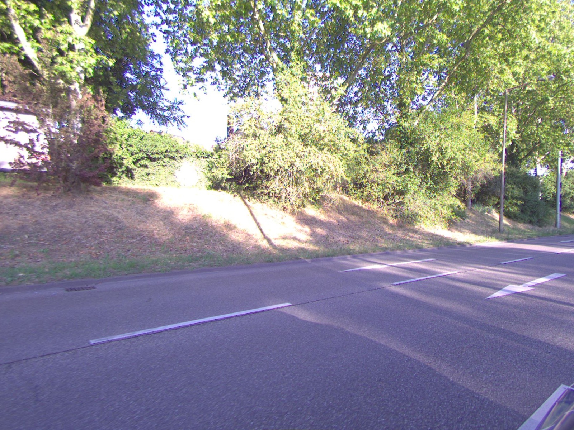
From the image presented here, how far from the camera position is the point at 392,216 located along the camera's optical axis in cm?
2108

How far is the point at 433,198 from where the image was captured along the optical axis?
22398 millimetres

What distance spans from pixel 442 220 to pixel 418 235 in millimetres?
5092

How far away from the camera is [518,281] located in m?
8.06

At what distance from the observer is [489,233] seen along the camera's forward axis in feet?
76.4

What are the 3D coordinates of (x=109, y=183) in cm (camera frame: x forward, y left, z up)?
(1730, 853, 147)

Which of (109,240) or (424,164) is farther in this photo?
(424,164)

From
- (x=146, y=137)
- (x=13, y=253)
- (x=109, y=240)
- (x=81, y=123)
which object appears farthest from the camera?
(x=146, y=137)

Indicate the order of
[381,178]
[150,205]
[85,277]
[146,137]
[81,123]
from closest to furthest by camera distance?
[85,277]
[81,123]
[150,205]
[146,137]
[381,178]

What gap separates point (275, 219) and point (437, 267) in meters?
7.45

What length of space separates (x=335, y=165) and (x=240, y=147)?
4752 mm

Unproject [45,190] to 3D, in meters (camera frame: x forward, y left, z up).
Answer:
(12.30, 8.26, 0.80)

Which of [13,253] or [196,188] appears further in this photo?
[196,188]

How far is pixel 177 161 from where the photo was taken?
2029 centimetres

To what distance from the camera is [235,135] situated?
708 inches

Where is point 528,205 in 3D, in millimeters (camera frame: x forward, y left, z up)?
(33379, -22915, 855)

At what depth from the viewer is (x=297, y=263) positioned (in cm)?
1066

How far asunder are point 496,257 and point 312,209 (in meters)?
8.27

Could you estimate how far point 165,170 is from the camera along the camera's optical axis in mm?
19853

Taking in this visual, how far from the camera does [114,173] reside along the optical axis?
1799cm

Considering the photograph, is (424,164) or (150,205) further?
(424,164)

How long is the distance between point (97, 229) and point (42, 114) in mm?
3909

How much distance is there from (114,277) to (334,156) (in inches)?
393
